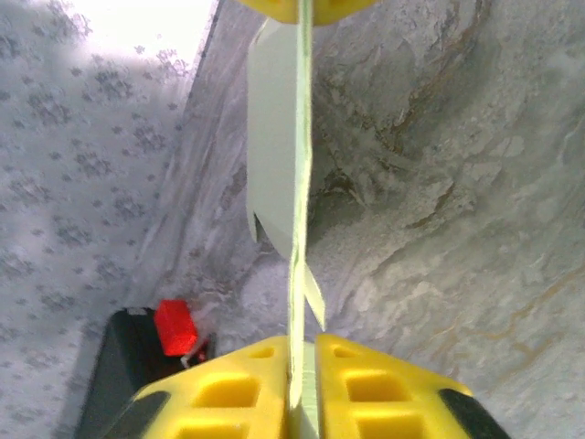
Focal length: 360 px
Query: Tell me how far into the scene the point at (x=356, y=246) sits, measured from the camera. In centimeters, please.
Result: 25.7 cm
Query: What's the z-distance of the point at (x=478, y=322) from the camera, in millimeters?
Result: 188 mm
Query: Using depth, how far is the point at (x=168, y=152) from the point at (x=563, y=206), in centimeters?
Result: 52.6 cm
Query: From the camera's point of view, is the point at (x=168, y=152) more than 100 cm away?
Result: no
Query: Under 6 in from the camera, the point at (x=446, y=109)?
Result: no
